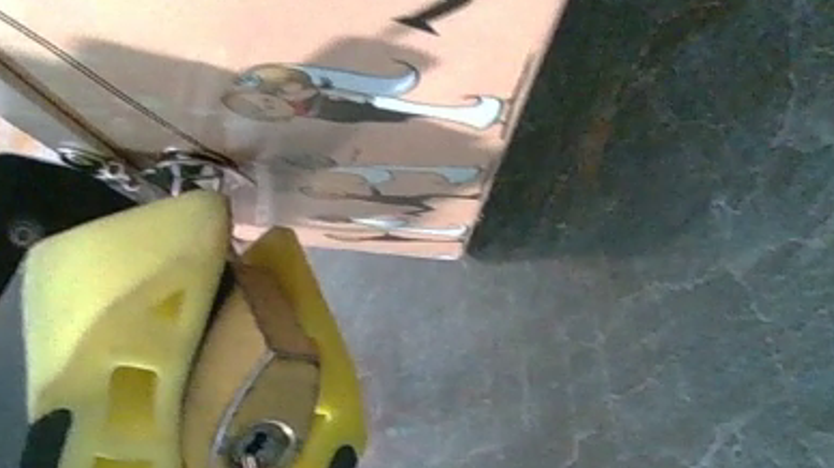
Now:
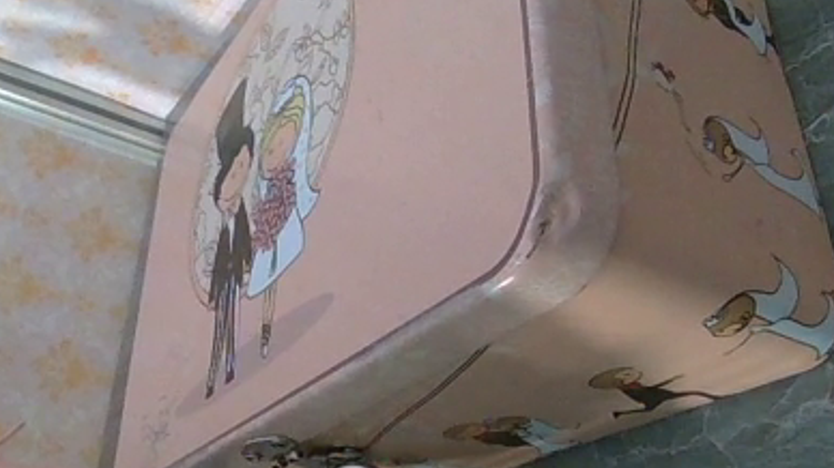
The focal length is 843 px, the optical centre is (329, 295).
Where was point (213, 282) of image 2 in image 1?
hidden
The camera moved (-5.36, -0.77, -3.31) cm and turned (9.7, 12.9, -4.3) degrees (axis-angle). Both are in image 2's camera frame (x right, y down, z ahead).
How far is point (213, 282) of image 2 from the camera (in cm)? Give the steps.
Same point in image 1: hidden, so can't triangulate
Depth ≈ 28.0 cm
